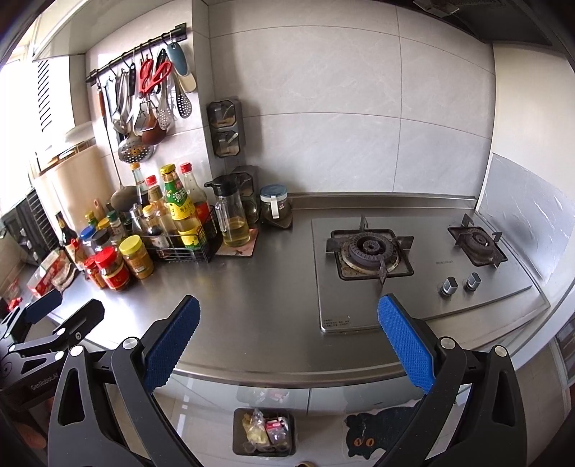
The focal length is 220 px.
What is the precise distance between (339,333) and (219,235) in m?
0.458

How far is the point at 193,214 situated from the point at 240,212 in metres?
0.124

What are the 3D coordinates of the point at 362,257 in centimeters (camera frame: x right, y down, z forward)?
(18.1, 5.1, 50.8)

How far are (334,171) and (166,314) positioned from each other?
0.658 metres

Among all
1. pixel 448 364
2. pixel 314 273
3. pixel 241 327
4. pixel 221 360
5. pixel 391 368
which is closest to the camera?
pixel 448 364

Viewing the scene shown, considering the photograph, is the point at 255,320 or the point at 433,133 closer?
the point at 255,320

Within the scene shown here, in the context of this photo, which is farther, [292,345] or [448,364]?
[292,345]

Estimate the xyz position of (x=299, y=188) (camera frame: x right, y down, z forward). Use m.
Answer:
(0.044, -0.169, 0.757)

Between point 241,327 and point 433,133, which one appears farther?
point 433,133

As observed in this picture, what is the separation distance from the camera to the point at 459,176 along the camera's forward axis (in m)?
0.681

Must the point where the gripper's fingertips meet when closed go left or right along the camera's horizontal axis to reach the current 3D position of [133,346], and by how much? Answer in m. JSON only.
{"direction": "left", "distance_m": 0.060}

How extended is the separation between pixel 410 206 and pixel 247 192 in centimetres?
60.4

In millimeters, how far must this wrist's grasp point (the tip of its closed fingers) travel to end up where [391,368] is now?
325

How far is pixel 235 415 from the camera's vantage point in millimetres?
582

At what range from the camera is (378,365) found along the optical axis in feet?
1.042

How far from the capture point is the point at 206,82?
48.9 cm

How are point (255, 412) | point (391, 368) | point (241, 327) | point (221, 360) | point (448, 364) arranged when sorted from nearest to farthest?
point (448, 364)
point (391, 368)
point (221, 360)
point (241, 327)
point (255, 412)

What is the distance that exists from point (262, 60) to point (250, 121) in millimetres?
207

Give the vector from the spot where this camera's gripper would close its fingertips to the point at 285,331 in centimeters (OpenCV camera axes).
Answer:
(-0.3, 14.7, 27.1)

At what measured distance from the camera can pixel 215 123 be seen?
0.542 metres

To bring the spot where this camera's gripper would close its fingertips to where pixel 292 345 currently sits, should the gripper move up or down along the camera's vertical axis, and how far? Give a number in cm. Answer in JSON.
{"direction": "down", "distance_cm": 16.4}

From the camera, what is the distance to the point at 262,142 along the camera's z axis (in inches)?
26.09

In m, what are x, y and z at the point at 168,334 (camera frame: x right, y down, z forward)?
(-0.050, 0.041, 0.076)

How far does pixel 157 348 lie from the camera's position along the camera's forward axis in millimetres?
66

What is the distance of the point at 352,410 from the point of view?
0.734 metres

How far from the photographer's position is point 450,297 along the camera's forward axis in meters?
0.400

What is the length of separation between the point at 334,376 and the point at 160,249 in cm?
54.3
